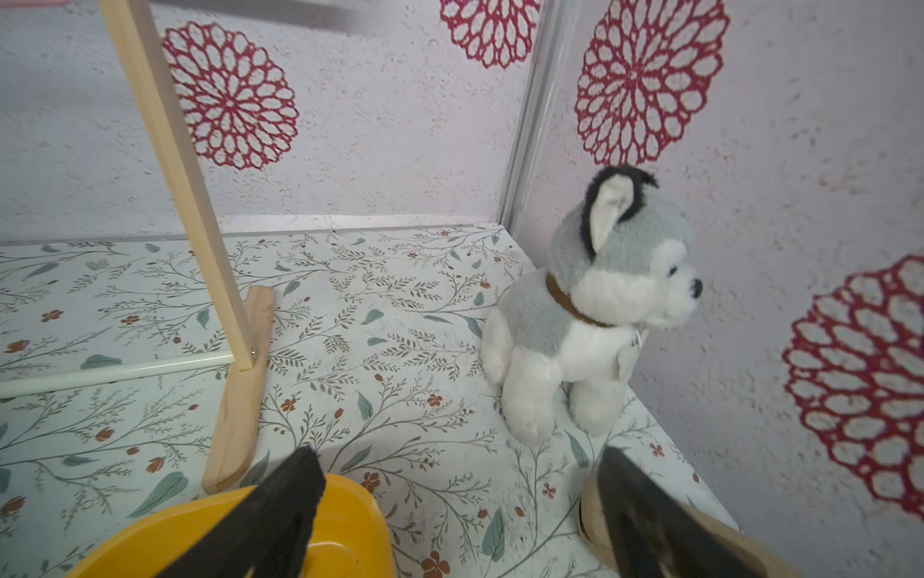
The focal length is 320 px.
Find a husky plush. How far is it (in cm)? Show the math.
Location: (599, 311)
Edges: (507, 427), (676, 205)
Size in the image = √((676 - 507)² + (427 - 205)²) = 279 px
Real size ≈ 22.3 cm
Depth = focal length · real size / size in the image = 320 · 22.3 / 279 = 25.6 cm
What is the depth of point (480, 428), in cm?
31.7
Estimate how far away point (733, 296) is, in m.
0.309
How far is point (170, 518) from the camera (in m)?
0.183
